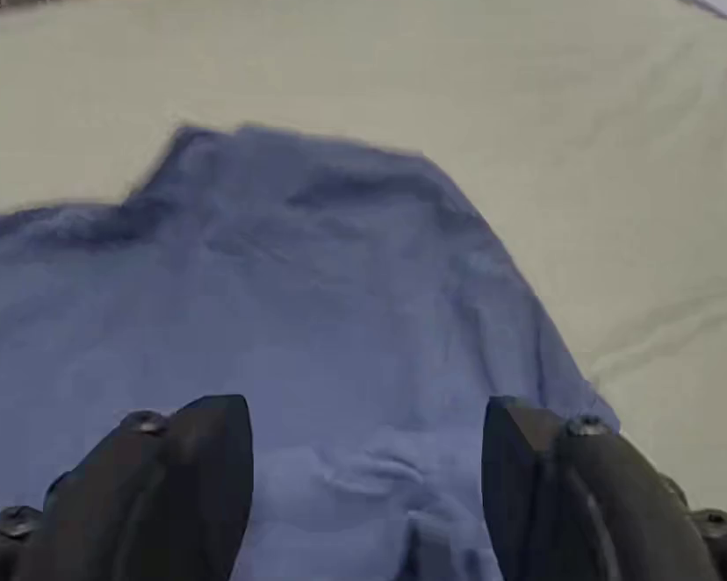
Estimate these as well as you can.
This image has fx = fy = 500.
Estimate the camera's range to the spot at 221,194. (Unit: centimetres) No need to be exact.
Maybe 29 cm.
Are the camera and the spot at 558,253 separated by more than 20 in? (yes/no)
No
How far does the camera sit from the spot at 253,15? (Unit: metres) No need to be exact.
Estimated at 0.55 m.
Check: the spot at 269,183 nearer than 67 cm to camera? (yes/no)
Yes
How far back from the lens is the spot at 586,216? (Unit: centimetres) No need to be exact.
The camera is 31 cm from the spot at 586,216.
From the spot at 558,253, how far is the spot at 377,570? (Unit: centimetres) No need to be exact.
21 cm
